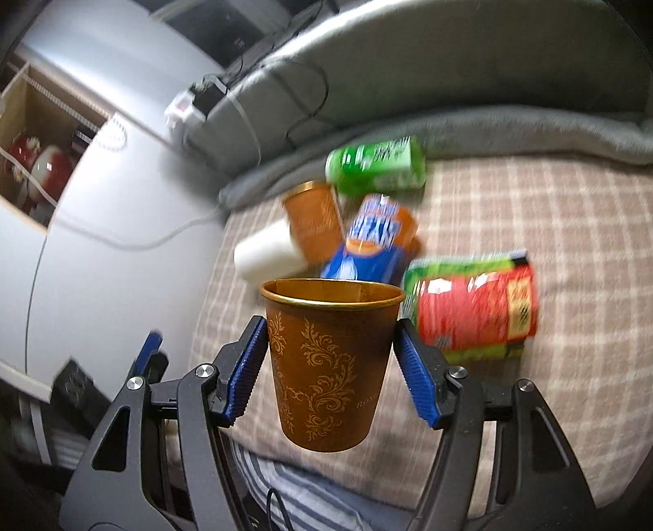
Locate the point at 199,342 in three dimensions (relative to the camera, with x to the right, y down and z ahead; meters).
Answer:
(-0.256, 0.168, 0.436)

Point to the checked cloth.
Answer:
[551,204]

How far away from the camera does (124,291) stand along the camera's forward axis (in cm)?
40.0

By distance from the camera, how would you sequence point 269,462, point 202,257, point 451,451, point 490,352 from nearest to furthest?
point 451,451
point 490,352
point 269,462
point 202,257

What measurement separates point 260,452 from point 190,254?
45.7 cm

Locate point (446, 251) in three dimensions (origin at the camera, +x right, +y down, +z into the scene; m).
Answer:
(0.121, -0.006, 0.236)

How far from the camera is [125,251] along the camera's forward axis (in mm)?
405

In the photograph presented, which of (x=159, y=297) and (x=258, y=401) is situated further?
(x=159, y=297)

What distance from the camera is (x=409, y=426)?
183mm

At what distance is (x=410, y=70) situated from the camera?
21.8 centimetres

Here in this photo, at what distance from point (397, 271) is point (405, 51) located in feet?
0.80

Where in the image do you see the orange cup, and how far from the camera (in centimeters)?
[330,359], 9.2 centimeters

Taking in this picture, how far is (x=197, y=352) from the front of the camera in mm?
428

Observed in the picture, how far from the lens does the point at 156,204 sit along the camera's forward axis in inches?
18.23

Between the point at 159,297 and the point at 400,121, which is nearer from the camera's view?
the point at 400,121

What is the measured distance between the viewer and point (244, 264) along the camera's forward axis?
322mm

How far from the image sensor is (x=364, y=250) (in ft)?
0.74

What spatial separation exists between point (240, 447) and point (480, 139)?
0.52 meters

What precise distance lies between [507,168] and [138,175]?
2.176ft
